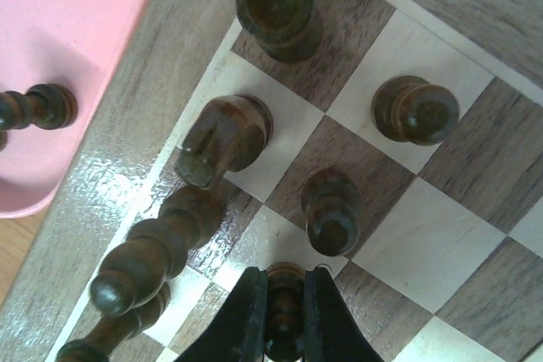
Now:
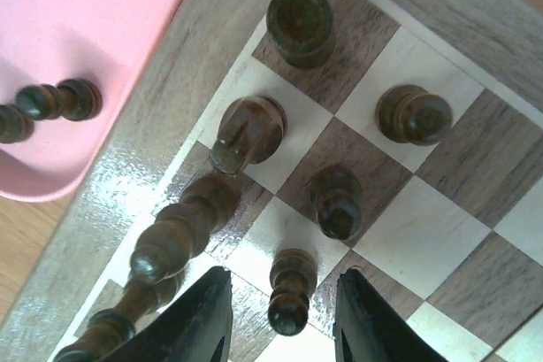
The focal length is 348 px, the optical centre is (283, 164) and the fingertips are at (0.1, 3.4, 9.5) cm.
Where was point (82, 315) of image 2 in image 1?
[64, 339]
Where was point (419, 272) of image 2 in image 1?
[427, 283]
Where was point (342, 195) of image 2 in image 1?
[334, 204]
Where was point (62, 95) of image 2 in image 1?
[30, 102]
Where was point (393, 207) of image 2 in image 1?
[395, 213]
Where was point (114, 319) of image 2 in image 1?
[83, 351]
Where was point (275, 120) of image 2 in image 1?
[253, 122]
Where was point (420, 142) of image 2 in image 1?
[422, 141]
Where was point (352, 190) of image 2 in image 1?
[347, 197]
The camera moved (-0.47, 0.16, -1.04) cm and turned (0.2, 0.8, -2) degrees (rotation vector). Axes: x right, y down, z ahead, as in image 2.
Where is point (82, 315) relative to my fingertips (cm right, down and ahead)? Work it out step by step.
In image 1: (64, 339)
Lens distortion: small
With the camera's turn undone = (64, 339) rotated by (-0.2, -0.8, 2) degrees = (51, 334)
Disparity in x = 51 - 82 = -31 px
Pixels from centre = 51 - 283 = -232 px
Depth = (focal length * move right - pixels from centre * move ahead) / disparity = (348 * (-0.47) - (-232) * (-1.04)) / (-31) = (-163.56 - 241.28) / (-31) = -404.84 / (-31) = 13.1 cm
Right of the camera ~ -7.7 cm
Down from the camera ~ 5.8 cm
From the fingertips = (right, down, depth) - fingertips = (-7.7, 5.8, 13.1) - (0.1, 3.4, 9.5) = (-7.8, 2.4, 3.6) cm
Between the fingers? no
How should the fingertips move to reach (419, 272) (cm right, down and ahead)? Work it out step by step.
In image 1: (427, 283)
Lens distortion: small
With the camera's turn undone = (427, 283) rotated by (-0.2, -0.8, 2) degrees = (417, 289)
Disparity in y = 289 - 272 = 17 px
Pixels from centre = 289 - 164 = 125 px
Depth = (focal length * move down - pixels from centre * move ahead) / disparity = (348 * 0.16 - 125 * (-1.04)) / 17 = (55.68 - (-130)) / 17 = 185.68 / 17 = 10.9 cm
Right of the camera = (x - centre x) * depth / focal length = (419 - 283) * 10.9 / 348 = 4.3 cm
Down from the camera = (y - centre y) * depth / focal length = (272 - 164) * 10.9 / 348 = 3.4 cm
From the fingertips = (right, down, depth) - fingertips = (4.3, 3.4, 10.9) - (0.1, 3.4, 9.5) = (4.2, 0.0, 1.4) cm
Between the fingers? maybe
